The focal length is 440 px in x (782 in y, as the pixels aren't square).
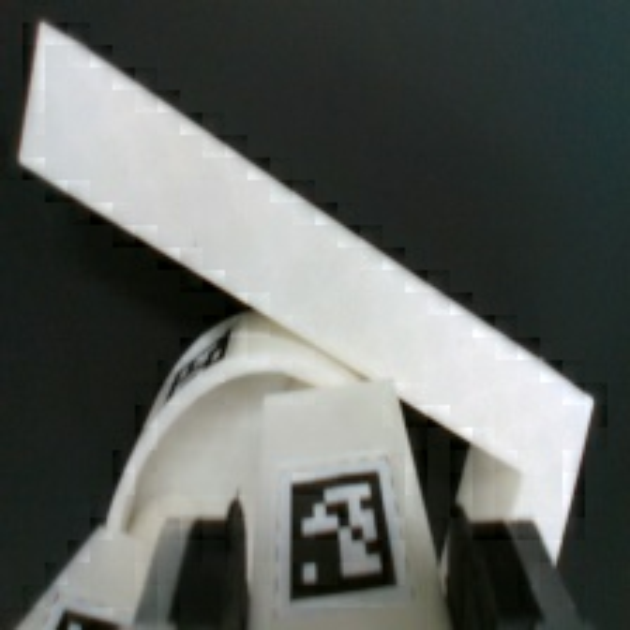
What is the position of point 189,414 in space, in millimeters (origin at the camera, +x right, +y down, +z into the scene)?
(-42, 19, 144)

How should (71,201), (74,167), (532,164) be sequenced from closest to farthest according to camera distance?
(74,167)
(71,201)
(532,164)

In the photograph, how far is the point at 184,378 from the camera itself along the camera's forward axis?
5.45 inches

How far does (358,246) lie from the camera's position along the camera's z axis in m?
0.13

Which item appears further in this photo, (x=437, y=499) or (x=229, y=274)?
(x=437, y=499)

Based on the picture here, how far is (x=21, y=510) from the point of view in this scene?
15.2 centimetres

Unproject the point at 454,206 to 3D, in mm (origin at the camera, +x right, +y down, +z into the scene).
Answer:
(49, -21, 161)

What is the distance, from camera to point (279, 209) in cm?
12.3

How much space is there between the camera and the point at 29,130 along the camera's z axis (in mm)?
111

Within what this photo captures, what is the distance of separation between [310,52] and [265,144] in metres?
0.02

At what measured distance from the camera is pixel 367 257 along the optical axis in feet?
0.42

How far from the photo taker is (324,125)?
0.15 meters

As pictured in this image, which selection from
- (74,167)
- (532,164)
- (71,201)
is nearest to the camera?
(74,167)

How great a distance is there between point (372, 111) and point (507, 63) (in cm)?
5.0

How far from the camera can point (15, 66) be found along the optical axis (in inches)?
5.38

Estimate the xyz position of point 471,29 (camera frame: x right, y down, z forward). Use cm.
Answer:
(5.3, -5.5, 15.5)

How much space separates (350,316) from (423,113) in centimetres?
5.5

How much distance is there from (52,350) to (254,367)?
72 mm

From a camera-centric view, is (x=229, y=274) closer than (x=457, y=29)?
Yes

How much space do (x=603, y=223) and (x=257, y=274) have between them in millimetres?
135

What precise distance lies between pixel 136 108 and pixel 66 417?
0.239 ft

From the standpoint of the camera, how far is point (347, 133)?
0.15 meters

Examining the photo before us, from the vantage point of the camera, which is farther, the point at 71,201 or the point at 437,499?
the point at 437,499
